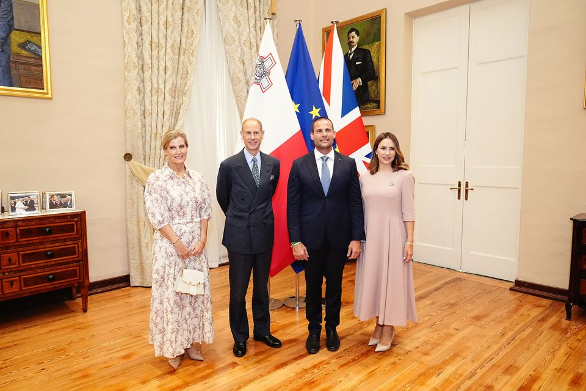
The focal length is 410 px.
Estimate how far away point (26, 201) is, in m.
3.363
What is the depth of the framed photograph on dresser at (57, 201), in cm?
354.9
